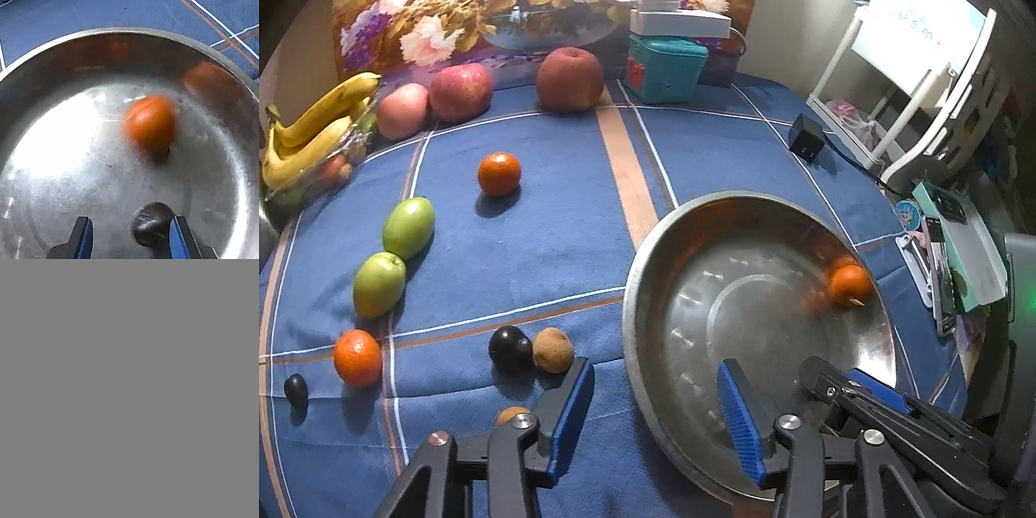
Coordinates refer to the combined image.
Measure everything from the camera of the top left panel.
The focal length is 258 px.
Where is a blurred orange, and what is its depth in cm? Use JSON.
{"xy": [150, 127], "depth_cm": 15.2}
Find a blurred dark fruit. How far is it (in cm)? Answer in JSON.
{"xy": [151, 224], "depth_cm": 14.4}
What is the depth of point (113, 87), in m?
0.192
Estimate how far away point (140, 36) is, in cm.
17.0
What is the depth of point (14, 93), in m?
0.182
